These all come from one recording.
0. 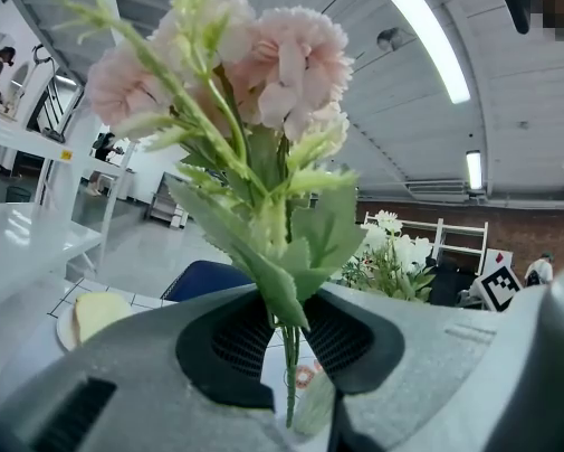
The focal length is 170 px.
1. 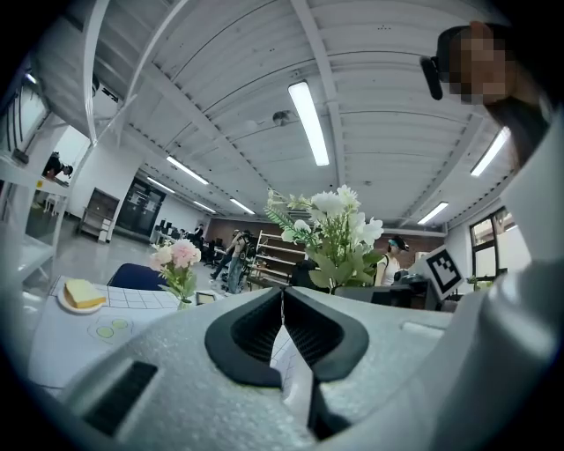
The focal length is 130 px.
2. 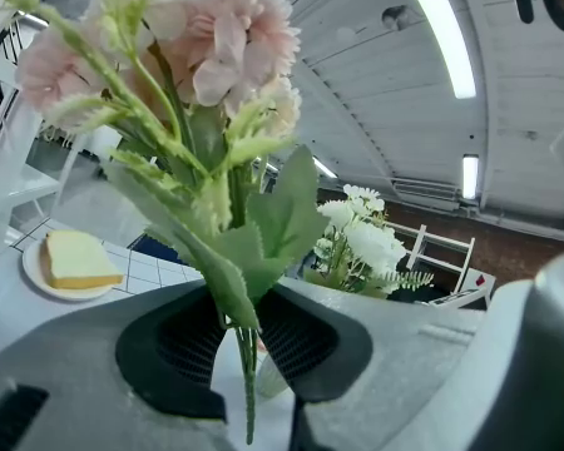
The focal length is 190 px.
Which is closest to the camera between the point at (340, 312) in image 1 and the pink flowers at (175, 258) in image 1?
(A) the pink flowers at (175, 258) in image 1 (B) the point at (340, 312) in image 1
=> (B) the point at (340, 312) in image 1
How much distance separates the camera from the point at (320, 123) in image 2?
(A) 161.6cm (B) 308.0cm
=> (B) 308.0cm
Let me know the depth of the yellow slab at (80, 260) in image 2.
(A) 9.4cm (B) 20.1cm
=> (B) 20.1cm
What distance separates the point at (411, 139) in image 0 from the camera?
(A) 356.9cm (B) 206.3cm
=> (B) 206.3cm
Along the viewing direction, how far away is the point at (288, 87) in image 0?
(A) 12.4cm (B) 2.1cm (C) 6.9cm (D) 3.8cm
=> (C) 6.9cm
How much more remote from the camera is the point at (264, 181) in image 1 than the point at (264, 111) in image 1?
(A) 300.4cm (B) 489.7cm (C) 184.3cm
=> (C) 184.3cm
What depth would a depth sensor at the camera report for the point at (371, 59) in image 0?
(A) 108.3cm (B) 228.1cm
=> (A) 108.3cm
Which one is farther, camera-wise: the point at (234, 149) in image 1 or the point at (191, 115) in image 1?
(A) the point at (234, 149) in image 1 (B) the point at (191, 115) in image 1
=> (A) the point at (234, 149) in image 1
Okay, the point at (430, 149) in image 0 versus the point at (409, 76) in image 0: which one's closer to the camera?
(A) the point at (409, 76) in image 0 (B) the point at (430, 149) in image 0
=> (A) the point at (409, 76) in image 0
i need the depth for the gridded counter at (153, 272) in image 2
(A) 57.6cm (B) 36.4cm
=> (B) 36.4cm
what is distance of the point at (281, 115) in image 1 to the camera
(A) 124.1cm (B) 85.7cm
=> (A) 124.1cm
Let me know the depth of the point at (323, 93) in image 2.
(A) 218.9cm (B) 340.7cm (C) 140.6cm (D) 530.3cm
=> (A) 218.9cm
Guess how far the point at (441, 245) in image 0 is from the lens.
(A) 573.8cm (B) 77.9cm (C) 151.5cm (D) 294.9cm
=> (D) 294.9cm
